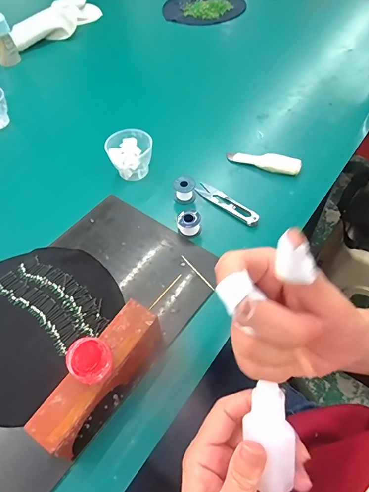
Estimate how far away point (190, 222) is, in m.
0.413
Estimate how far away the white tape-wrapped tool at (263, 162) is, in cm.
49.8
